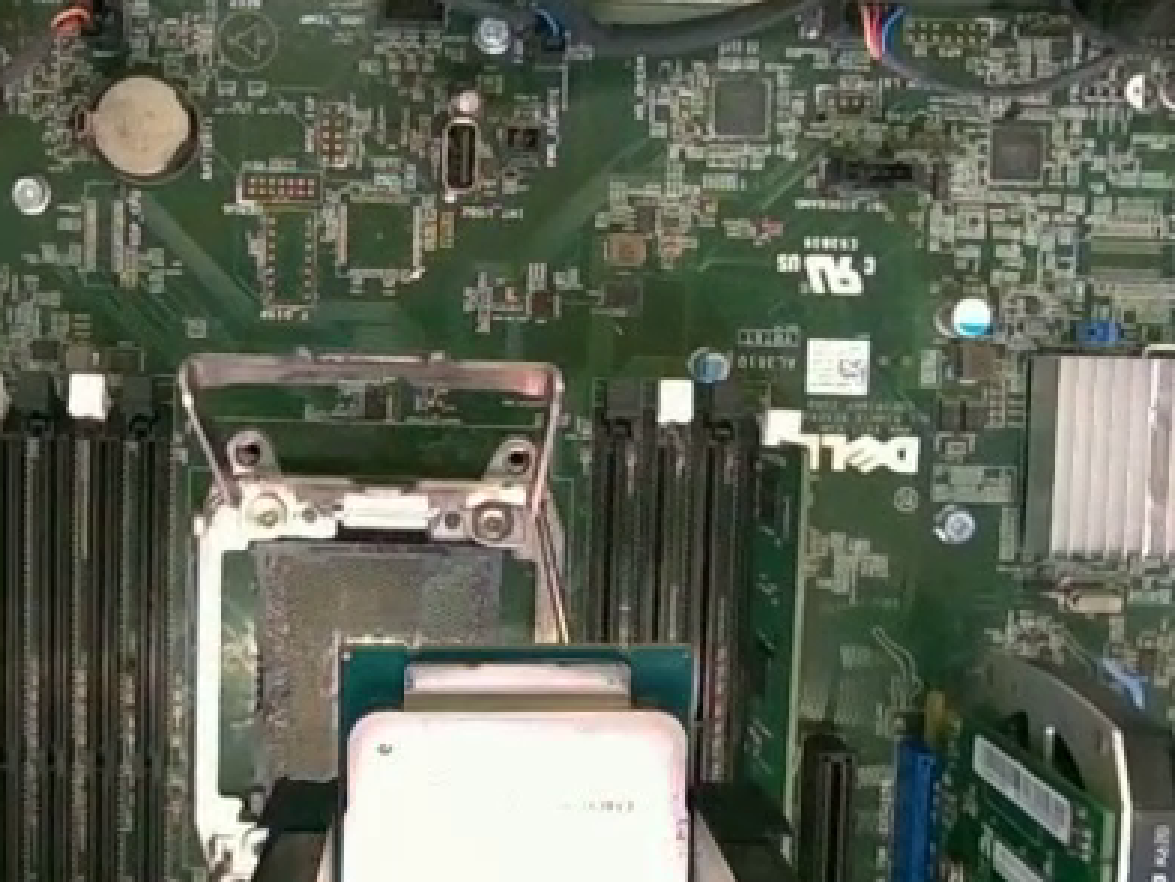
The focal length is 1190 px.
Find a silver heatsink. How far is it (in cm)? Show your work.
Location: (1146, 446)
Edges: (1144, 557), (1149, 356)
Size in the image = √((1149 − 1144)² + (557 − 356)²) = 201 px
Actual size ≈ 4.1 cm
Distance = focal length × actual size / size in the image = 1190 × 4.1 / 201 = 24.3 cm
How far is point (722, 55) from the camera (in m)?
0.24
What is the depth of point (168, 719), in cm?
25.0
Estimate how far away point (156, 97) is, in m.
0.24
